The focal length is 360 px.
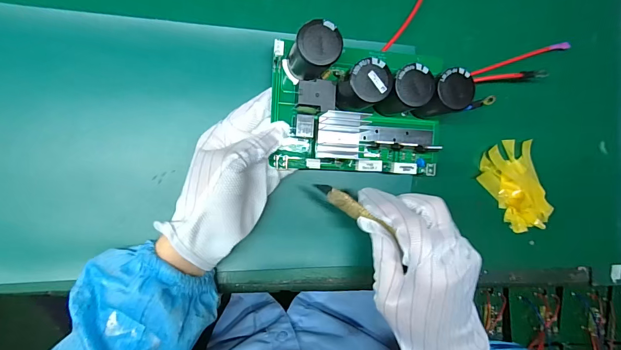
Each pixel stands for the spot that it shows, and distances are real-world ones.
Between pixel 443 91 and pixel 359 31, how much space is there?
0.382ft

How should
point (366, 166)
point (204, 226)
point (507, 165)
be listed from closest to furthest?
point (204, 226), point (366, 166), point (507, 165)

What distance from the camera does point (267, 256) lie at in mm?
326

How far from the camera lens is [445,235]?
0.844 feet

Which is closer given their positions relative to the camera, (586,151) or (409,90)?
(409,90)

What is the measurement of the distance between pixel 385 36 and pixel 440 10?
0.067 meters

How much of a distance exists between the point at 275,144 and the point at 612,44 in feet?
1.307

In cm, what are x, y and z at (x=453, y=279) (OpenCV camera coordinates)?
(10.0, 7.3, 25.0)

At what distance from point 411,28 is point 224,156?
227 millimetres

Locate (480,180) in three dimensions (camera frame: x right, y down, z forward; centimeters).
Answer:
(17.2, 0.6, 36.1)

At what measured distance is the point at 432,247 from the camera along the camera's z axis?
0.249 meters

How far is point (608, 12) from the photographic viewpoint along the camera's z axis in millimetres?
393

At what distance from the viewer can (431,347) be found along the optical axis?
26.9cm

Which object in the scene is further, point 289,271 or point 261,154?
point 289,271

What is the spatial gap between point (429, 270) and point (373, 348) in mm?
211

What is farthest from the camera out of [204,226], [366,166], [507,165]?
[507,165]

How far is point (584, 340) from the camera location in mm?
742

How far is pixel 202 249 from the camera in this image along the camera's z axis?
0.268 metres

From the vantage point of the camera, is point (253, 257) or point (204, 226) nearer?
point (204, 226)

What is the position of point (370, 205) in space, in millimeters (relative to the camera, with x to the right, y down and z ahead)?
(47, 23, 277)

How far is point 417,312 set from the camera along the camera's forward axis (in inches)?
10.08

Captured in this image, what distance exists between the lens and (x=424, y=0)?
1.154 ft

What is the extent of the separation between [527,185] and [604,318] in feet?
2.036
